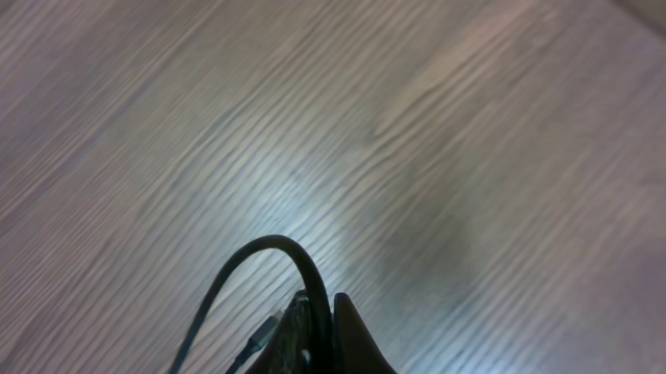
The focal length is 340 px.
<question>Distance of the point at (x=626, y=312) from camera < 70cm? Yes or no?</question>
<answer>Yes.</answer>
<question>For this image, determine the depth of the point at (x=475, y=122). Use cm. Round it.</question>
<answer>The camera is 33cm from the point at (x=475, y=122).</answer>
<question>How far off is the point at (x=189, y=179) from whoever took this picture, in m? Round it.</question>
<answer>0.33m from the camera.</answer>
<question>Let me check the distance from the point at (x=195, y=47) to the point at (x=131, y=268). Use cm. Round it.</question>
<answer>About 23cm.</answer>
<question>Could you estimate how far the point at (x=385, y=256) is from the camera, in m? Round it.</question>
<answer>Approximately 0.32m.</answer>
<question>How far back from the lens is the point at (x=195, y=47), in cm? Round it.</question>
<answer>34cm, roughly.</answer>
